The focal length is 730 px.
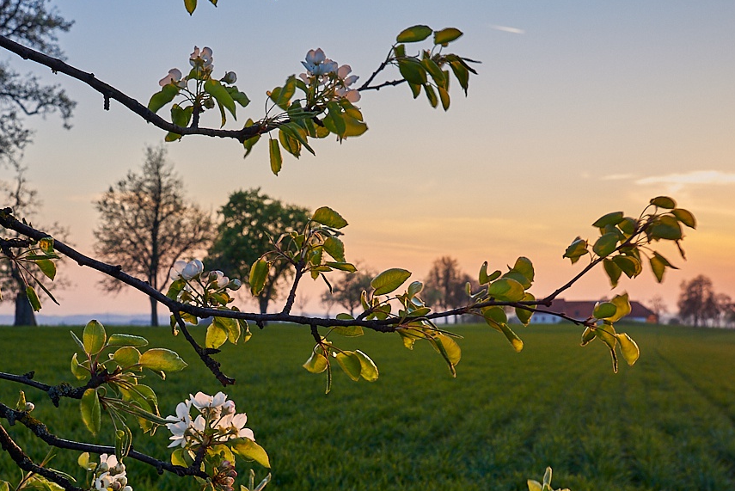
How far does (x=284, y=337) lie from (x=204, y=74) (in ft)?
91.3

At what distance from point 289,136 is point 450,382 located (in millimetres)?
16860

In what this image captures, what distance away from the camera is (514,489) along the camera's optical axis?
311 inches

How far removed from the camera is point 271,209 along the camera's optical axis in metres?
46.1

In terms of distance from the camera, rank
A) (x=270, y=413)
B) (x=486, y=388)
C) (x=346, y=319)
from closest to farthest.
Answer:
(x=346, y=319), (x=270, y=413), (x=486, y=388)

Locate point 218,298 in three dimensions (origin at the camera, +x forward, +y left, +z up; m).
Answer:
(1.79, 0.37, -0.13)

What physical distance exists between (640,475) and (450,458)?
2401mm

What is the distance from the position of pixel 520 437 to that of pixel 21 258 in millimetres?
10855

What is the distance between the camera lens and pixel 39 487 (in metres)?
1.54

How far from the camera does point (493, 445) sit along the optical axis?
10.6 m

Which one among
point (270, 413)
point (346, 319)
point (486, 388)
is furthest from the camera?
point (486, 388)

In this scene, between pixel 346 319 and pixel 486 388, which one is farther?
pixel 486 388

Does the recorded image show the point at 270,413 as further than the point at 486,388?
No

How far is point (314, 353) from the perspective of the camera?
65.1 inches

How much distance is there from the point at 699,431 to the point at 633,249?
14.9 metres

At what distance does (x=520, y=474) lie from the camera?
27.7 feet

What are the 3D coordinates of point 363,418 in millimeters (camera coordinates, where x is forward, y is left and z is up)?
(11424, 100, -2735)

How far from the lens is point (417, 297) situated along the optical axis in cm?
167

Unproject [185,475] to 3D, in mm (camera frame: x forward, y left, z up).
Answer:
(1396, 368, -465)

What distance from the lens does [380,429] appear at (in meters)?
10.5

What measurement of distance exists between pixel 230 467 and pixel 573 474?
8469 mm

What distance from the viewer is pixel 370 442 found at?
31.7ft
